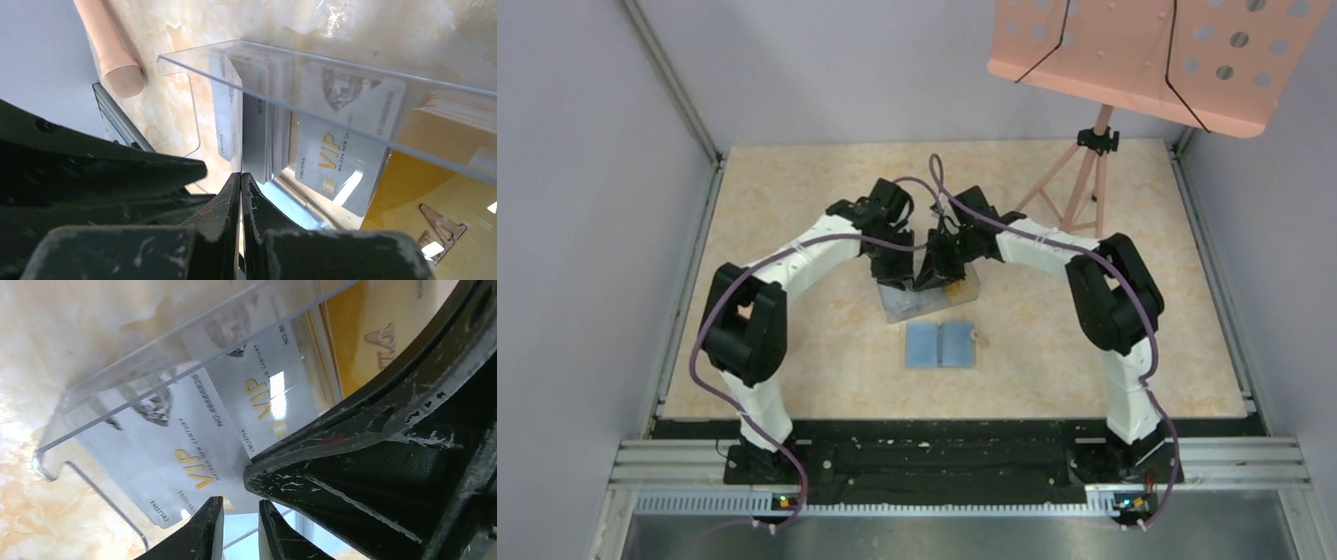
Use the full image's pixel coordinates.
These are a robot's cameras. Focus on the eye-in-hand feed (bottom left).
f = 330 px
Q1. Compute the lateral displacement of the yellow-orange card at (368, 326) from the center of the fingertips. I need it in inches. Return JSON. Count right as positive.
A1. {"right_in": 2.5}

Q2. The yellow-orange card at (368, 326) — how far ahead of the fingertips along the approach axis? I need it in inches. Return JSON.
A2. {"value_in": 2.8}

